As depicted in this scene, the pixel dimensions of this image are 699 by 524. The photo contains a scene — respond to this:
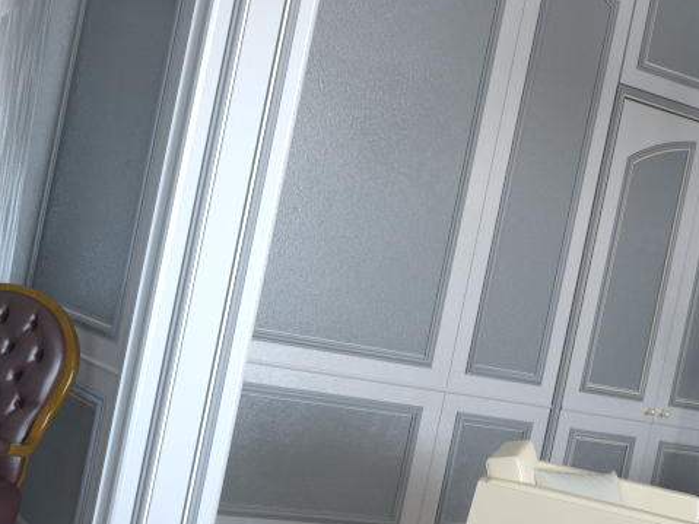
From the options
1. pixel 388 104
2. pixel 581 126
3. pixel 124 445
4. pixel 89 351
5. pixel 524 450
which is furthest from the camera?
pixel 581 126

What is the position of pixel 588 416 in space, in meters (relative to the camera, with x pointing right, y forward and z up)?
(1.04, 5.69, -0.68)

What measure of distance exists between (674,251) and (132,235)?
3.10 meters

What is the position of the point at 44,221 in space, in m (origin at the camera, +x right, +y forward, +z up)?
(-1.00, 4.19, 0.13)

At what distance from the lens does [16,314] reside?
3.62 metres

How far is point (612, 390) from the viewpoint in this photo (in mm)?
5733

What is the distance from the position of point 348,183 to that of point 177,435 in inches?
66.0

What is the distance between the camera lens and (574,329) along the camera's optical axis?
18.3 ft

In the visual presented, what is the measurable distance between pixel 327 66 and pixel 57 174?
1170mm

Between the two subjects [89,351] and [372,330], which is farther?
[372,330]

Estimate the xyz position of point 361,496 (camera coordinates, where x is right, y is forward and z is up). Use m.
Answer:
(0.05, 5.09, -0.93)

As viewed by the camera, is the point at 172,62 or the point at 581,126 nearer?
the point at 172,62

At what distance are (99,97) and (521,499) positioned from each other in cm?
174

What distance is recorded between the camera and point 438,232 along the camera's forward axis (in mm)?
5159

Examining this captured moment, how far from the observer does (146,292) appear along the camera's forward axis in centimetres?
345

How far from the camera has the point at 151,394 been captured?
3.44 m

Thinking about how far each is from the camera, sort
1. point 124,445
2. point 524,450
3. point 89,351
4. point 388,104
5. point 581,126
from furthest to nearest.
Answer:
point 581,126, point 388,104, point 524,450, point 89,351, point 124,445

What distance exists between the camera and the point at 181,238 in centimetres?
344

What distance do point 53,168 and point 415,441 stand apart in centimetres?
189

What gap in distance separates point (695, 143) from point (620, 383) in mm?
1117

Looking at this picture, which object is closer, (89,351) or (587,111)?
(89,351)

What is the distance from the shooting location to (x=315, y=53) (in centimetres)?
478

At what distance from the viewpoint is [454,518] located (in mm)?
5351
